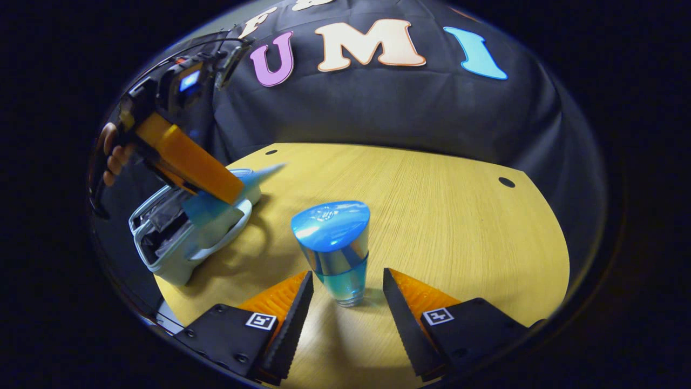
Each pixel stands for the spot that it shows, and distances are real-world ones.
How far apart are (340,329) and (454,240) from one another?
8.29 inches

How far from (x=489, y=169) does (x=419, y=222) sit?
390 mm

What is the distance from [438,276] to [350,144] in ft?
1.942

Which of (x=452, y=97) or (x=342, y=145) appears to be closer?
(x=452, y=97)

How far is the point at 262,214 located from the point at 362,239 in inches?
11.92

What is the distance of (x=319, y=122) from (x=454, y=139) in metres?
0.498

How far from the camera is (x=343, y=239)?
0.263 feet

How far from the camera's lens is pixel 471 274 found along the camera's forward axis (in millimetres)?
166

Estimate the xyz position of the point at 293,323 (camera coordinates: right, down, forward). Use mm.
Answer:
(-29, 80, 72)

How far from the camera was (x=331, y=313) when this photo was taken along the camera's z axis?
0.156m

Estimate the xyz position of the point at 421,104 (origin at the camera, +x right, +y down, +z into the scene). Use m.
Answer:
(0.242, -0.342, 0.434)

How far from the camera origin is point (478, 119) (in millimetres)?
376

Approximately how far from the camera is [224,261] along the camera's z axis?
0.736 feet

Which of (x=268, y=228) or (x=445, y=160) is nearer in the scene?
(x=268, y=228)

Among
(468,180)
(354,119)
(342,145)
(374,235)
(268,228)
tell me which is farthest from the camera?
(342,145)

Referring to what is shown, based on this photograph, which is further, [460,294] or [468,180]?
[468,180]

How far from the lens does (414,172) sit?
0.410 m

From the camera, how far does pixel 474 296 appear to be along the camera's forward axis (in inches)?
5.39

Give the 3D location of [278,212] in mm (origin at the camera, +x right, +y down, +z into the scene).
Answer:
(-134, 30, 331)

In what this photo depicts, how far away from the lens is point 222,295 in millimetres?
167

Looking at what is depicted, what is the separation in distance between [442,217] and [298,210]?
26.7cm

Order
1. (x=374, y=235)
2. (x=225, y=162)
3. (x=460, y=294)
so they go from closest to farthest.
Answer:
(x=460, y=294) < (x=374, y=235) < (x=225, y=162)

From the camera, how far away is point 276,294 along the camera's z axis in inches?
3.90
